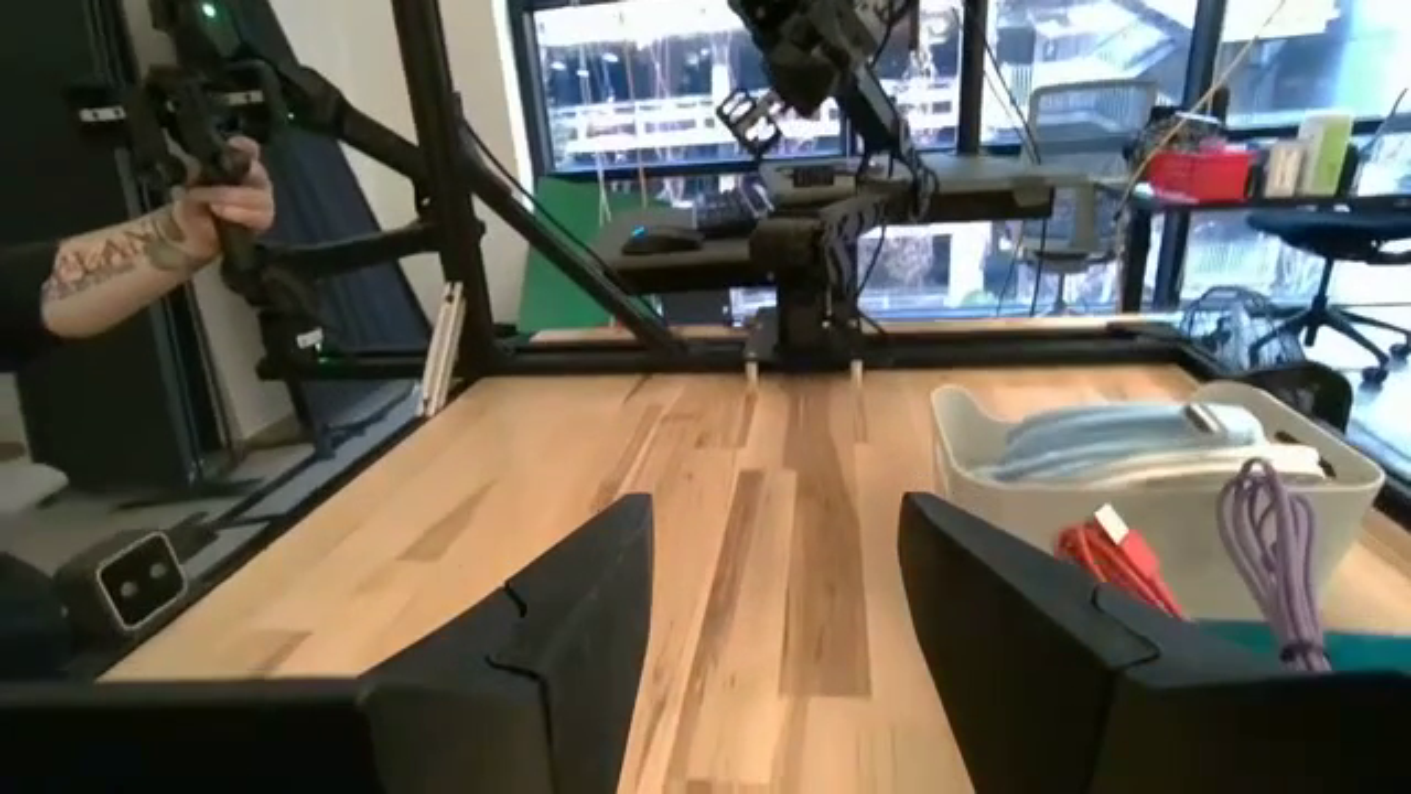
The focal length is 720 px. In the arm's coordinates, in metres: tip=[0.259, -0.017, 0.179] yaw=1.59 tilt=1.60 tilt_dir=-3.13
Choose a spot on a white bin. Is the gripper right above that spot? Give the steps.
White bin: at (1026, 508)
Going straight down, the gripper lands: below the image
Error right in the image: about 0.133 m
Error up in the image: about 0.212 m
Image right, in the arm's axes = (cos(yaw), sin(yaw)) = (cos(1.59), sin(1.59)) = (-0.019, 1.000)
Image up, in the arm's axes = (-sin(yaw), cos(yaw)) = (-1.000, -0.019)
Move = error right * image right + error up * image up = 0.133 * (-0.019, 1.000) + 0.212 * (-1.000, -0.019) = (-0.215, 0.129) m
New position = tip + move = (0.259, -0.017) + (-0.215, 0.129) = (0.044, 0.112) m
Length of the move = sqrt((-0.215)^2 + 0.129^2) = 0.251 m
Lined up (within 0.02 m)? 0.251 >= 0.02, so no
